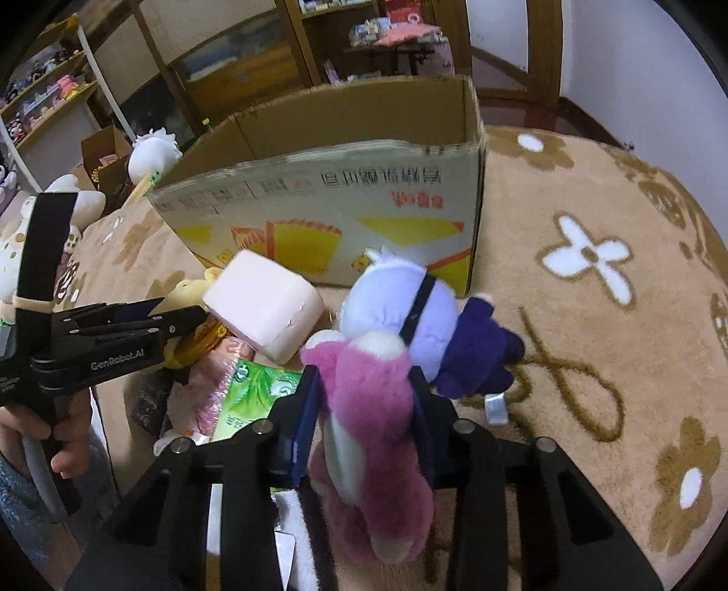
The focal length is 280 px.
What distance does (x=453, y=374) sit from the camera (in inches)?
5.43

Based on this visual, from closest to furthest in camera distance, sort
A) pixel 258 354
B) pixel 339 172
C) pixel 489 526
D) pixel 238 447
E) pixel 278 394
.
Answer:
pixel 489 526, pixel 238 447, pixel 339 172, pixel 278 394, pixel 258 354

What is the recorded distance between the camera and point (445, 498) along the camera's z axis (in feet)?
0.40

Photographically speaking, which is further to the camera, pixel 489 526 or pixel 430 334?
pixel 430 334

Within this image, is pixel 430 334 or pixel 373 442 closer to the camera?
pixel 373 442

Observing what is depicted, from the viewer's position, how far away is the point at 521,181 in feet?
0.75

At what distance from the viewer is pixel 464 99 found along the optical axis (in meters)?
0.17

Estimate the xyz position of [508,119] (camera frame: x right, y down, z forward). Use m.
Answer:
(0.825, -1.039, 1.192)

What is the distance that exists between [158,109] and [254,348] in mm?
1870

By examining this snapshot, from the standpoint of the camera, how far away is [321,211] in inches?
5.72

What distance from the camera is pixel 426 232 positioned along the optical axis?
142 mm

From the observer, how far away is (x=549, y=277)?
0.566 ft

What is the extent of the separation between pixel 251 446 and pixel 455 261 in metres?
0.14

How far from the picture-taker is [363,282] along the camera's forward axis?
15.3 cm

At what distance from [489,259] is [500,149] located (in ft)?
0.57

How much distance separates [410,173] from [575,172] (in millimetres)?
259

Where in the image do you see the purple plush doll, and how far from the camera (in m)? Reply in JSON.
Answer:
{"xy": [410, 318], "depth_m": 0.134}

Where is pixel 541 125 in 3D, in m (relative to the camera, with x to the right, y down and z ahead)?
(1.031, -1.019, 1.135)

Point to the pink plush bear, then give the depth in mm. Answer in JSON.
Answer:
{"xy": [369, 437], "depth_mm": 93}
